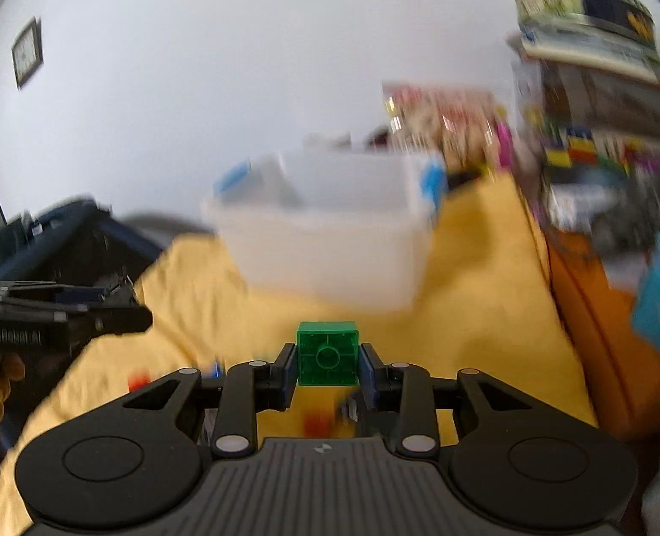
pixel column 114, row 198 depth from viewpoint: 39 inches
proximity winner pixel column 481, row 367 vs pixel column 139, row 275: pixel column 481, row 367
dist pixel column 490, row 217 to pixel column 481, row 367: 9 inches
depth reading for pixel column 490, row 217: 16 inches
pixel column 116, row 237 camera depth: 27 inches
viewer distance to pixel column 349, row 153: 17 inches
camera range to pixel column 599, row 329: 9 inches
